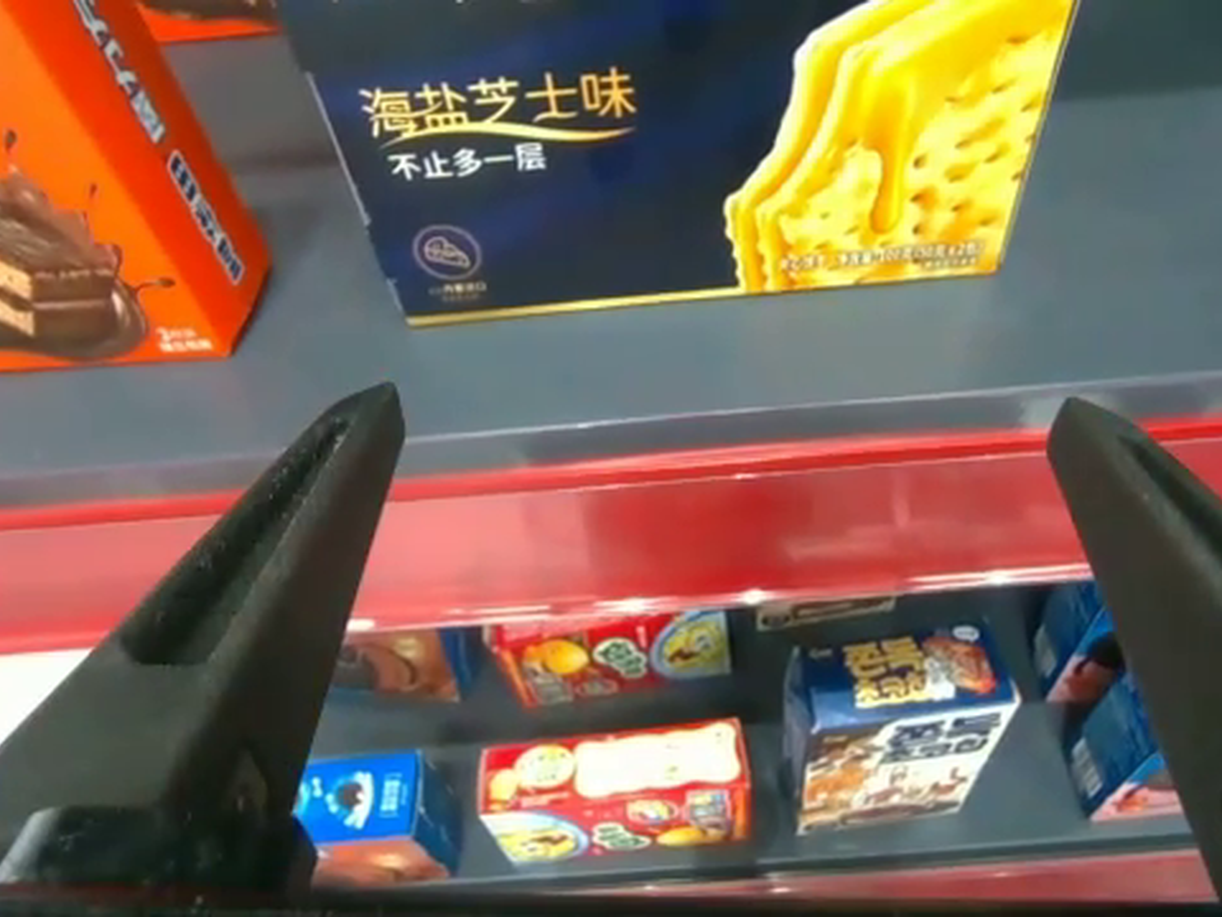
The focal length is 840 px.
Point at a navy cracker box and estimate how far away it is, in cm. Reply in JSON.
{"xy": [612, 151], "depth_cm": 24.0}
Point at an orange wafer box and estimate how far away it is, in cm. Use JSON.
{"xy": [57, 245], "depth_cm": 24.5}
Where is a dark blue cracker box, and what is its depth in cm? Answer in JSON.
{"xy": [899, 701], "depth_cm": 44.7}
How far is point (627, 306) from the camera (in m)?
0.28
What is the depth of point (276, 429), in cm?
25.4
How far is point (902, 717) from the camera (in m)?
0.44
